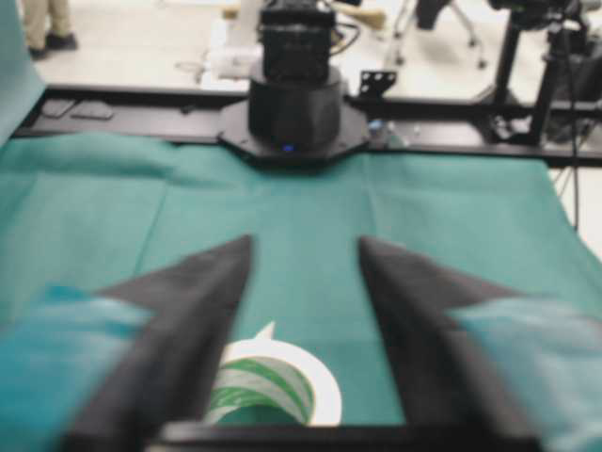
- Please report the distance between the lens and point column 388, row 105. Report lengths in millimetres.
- 978 mm
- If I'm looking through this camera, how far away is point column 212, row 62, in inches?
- 119.1 in
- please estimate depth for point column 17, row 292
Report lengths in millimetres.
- 574 mm
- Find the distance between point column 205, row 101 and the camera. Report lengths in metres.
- 0.976 m
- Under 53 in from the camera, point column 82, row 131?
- Yes
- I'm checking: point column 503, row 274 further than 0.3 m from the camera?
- Yes
